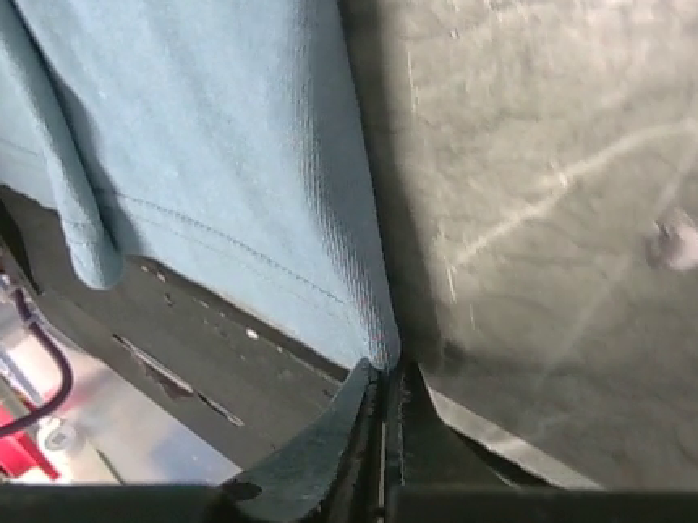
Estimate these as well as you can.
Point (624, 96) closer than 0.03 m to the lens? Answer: nope
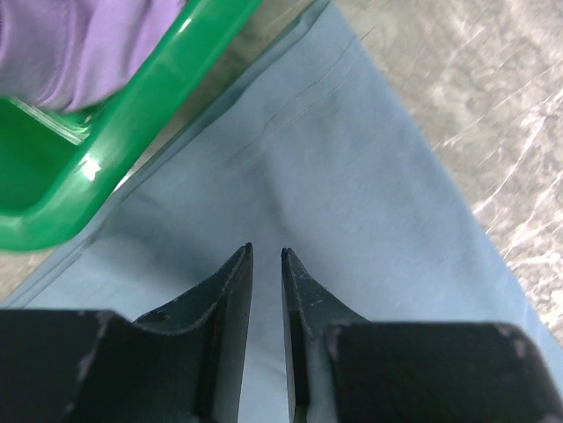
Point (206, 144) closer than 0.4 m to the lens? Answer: yep
